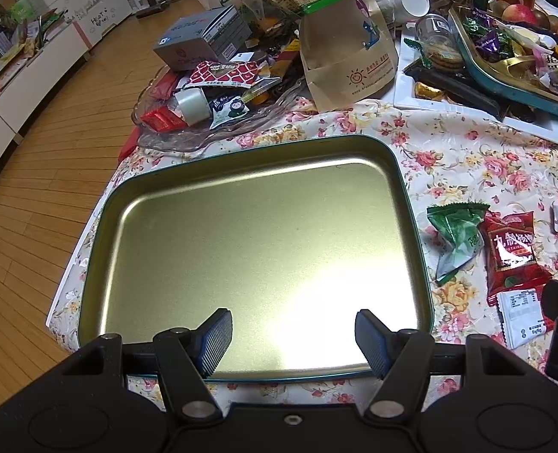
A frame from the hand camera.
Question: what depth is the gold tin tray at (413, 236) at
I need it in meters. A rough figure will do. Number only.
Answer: 0.25

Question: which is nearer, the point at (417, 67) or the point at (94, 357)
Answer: point at (94, 357)

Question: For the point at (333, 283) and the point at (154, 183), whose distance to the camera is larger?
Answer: point at (154, 183)

